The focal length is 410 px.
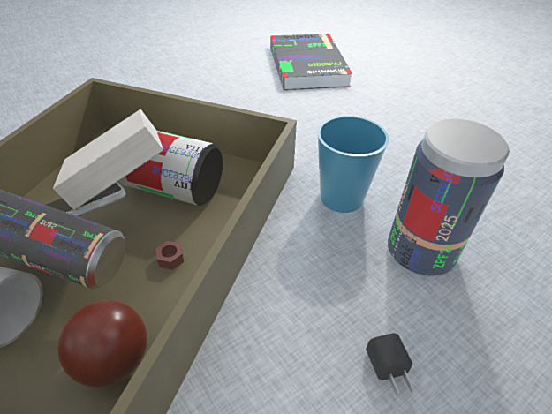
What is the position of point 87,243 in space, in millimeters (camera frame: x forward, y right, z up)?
(331, -152, -29)

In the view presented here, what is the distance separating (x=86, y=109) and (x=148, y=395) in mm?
422

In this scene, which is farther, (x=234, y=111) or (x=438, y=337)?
(x=234, y=111)

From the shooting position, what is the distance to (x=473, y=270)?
43.6cm

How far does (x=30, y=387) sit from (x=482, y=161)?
412 millimetres

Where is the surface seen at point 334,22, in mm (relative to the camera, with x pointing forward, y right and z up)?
(930, 133, 420)

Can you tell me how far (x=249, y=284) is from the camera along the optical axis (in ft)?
1.372

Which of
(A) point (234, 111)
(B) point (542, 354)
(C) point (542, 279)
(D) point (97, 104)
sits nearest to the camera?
(B) point (542, 354)

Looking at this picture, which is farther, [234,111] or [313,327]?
[234,111]

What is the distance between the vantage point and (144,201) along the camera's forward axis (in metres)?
0.498

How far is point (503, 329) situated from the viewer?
1.269ft

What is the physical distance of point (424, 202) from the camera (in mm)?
367

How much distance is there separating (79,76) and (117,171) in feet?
1.465

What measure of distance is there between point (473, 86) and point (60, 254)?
70.3cm

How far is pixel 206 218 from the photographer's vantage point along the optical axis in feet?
1.574

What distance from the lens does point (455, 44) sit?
854mm

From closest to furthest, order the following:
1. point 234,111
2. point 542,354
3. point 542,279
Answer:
point 542,354 < point 542,279 < point 234,111

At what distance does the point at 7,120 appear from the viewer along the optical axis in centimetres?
62.4

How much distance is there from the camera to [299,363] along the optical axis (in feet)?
1.182

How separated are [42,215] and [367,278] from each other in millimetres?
310

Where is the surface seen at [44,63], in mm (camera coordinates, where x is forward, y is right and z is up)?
(760, -430, 266)

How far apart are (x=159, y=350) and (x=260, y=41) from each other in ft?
2.361
